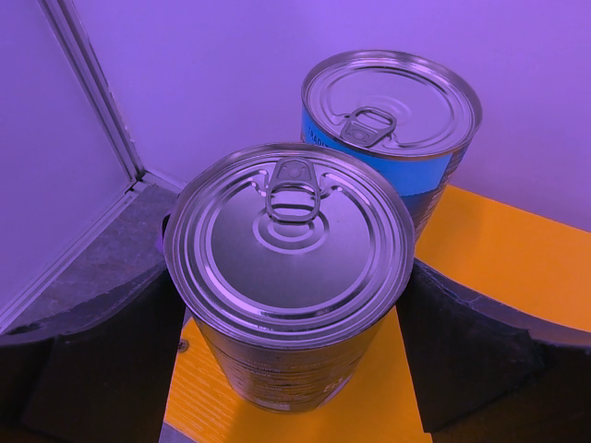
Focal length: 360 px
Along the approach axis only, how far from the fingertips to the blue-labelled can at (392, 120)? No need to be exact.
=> Approximately 6 cm.
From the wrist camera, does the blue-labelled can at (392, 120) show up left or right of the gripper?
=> Right, I think.
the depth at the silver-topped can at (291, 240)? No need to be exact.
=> Roughly 12 cm.
